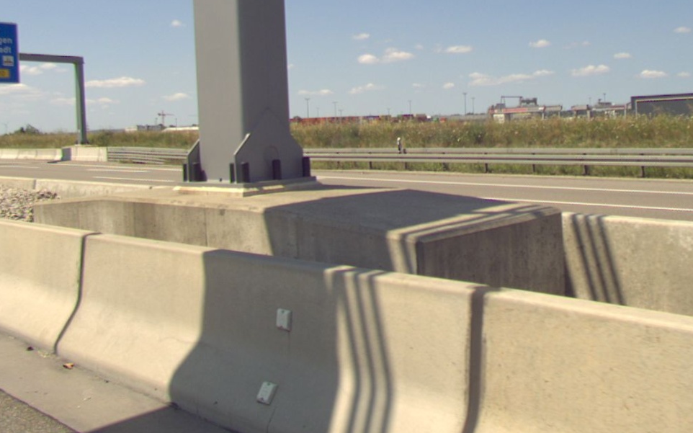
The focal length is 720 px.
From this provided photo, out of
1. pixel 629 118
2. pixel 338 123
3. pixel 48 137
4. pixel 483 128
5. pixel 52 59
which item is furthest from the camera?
pixel 48 137

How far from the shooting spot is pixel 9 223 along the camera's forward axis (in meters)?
9.79

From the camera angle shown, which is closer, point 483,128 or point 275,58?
point 275,58

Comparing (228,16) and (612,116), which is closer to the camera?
(228,16)

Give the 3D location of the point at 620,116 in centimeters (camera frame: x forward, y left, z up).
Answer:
(2518, -995, 350)

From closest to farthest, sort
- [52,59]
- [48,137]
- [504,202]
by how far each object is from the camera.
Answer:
1. [504,202]
2. [52,59]
3. [48,137]

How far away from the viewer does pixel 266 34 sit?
5654mm

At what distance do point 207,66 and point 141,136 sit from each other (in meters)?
49.1

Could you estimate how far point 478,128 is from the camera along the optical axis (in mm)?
29436

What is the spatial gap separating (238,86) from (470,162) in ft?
70.0

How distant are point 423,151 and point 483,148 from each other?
9.42ft

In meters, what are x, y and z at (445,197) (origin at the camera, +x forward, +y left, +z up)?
(5.19, -0.73, 0.13)

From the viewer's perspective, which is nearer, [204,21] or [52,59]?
[204,21]

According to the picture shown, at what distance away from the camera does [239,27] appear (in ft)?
18.2

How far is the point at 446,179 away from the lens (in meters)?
25.7

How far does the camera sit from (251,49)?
18.3 ft

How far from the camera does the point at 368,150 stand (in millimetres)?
34097

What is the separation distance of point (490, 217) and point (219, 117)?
247cm

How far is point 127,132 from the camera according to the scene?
177ft

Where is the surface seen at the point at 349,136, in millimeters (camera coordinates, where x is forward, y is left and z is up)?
(35652, -215, 3886)

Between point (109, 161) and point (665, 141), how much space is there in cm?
3575

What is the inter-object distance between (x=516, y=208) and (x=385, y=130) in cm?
2976

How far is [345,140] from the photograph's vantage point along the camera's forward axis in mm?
35875
